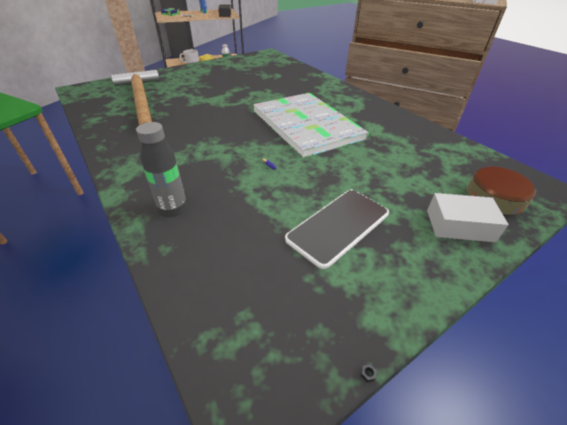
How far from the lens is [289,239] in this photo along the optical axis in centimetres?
41.8

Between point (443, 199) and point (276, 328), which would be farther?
point (443, 199)

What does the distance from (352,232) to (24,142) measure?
7.714ft

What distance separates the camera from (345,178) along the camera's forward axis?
0.534 meters

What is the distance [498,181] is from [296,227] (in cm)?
31.7

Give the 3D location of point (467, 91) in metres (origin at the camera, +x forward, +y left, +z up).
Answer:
(1.351, -0.786, 0.517)

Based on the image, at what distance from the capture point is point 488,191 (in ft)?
1.513

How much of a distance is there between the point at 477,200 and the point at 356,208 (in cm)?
16.6

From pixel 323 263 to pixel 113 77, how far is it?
2.437 ft

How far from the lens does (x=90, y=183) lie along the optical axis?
168.1cm

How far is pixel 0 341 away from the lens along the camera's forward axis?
104.9 cm

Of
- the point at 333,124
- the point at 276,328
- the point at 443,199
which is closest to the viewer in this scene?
the point at 276,328

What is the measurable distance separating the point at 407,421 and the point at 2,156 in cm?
241.3

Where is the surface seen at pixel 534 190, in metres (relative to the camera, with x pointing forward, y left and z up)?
(0.461, -0.367, 0.032)

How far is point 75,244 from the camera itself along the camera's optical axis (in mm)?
1364

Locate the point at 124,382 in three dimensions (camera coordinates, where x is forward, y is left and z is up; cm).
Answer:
(96.3, 48.5, -51.7)

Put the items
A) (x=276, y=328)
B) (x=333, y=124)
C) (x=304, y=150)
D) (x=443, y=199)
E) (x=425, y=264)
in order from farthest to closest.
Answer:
(x=333, y=124) → (x=304, y=150) → (x=443, y=199) → (x=425, y=264) → (x=276, y=328)

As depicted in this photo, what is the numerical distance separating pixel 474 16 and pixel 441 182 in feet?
3.784

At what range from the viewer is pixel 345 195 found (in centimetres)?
48.8

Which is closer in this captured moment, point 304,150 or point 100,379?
point 304,150

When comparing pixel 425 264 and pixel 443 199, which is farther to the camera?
pixel 443 199

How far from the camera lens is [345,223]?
1.449 feet

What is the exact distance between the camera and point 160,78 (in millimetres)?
858
